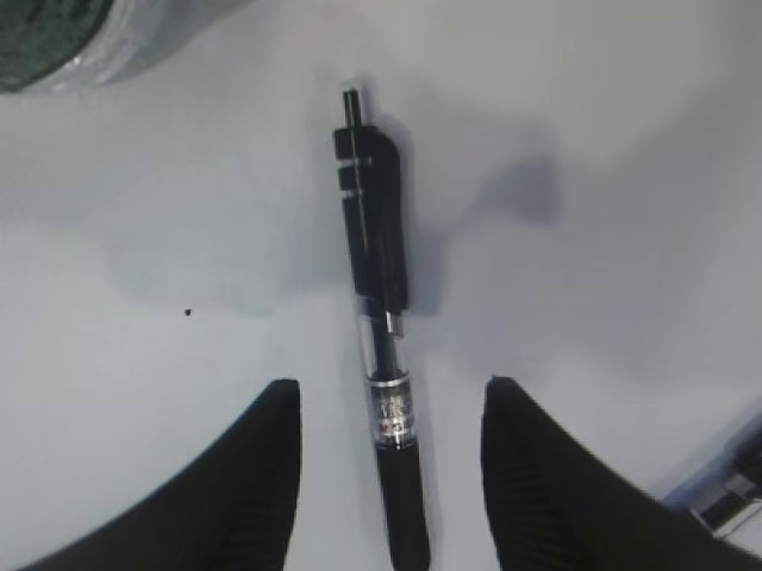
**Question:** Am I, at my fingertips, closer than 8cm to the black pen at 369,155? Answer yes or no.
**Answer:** yes

